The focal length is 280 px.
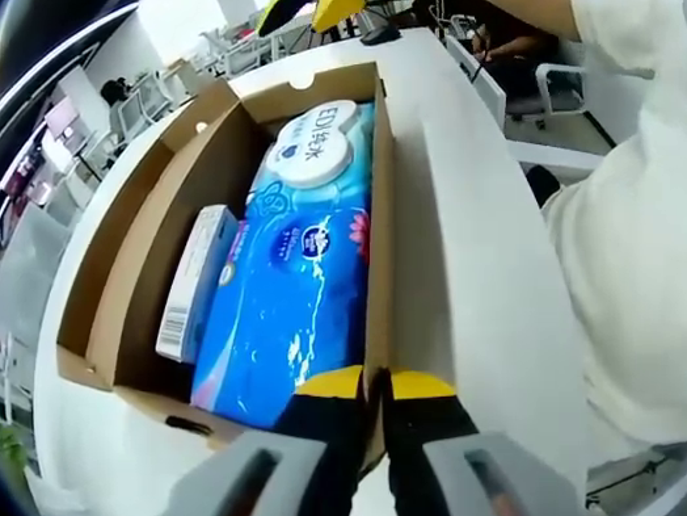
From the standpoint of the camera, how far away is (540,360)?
0.136 m

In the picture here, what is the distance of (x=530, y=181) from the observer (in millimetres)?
293

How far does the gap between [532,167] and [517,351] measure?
0.293m

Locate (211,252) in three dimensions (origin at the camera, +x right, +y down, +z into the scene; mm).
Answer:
(-92, -3, 177)

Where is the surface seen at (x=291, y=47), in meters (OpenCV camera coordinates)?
(-0.474, -1.722, 1.782)

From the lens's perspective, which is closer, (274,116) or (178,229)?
(178,229)

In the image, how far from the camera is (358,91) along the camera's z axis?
0.231 m

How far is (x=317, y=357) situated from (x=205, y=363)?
0.239 feet

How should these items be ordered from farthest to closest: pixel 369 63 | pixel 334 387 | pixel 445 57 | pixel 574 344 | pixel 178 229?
pixel 445 57 → pixel 369 63 → pixel 178 229 → pixel 574 344 → pixel 334 387

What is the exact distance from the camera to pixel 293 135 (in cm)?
21.8

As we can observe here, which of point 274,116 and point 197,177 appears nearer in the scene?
point 197,177

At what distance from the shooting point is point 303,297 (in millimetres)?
140

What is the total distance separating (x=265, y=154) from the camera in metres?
0.279

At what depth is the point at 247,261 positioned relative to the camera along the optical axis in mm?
164

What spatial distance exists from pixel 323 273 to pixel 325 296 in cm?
1.2

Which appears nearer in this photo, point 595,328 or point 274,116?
point 595,328

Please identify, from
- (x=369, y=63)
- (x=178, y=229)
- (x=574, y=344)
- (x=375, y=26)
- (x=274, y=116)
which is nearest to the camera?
(x=574, y=344)

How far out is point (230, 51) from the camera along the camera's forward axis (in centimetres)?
168.5

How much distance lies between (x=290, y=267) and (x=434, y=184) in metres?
0.153

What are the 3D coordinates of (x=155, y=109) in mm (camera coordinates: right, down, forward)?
(-2338, -1738, 2413)

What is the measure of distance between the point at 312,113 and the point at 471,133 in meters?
0.169

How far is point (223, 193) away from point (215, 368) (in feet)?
0.518

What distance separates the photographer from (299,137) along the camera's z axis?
21.3cm
